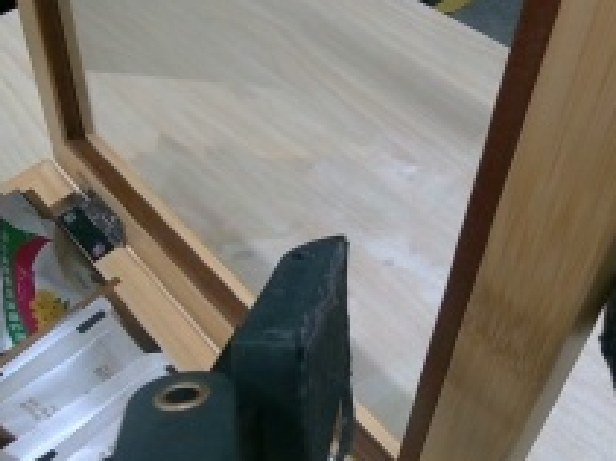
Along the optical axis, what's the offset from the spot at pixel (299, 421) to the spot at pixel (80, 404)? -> 6 inches
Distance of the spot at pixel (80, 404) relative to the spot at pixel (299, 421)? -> 7 inches
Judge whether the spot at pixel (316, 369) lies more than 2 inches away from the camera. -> yep
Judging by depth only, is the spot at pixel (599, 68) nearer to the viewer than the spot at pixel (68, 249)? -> yep
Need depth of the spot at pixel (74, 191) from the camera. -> 11 inches
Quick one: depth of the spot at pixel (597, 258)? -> 3 inches
